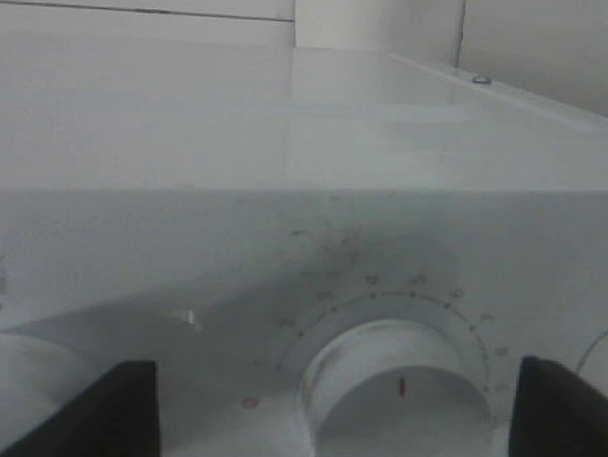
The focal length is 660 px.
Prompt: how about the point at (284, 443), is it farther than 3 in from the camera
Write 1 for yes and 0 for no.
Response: 1

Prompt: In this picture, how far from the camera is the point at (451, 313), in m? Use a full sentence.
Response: The range from the camera to the point at (451, 313) is 0.137 m.

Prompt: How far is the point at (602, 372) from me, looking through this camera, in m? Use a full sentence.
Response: The point at (602, 372) has a depth from the camera of 0.149 m.

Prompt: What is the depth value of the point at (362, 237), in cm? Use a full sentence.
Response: The distance between the lens and the point at (362, 237) is 12.8 cm.

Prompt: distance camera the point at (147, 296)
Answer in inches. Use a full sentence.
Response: The distance between the lens and the point at (147, 296) is 5.0 in.

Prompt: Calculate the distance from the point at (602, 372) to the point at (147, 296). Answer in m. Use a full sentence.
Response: A string stretched from the point at (602, 372) to the point at (147, 296) would measure 0.102 m.

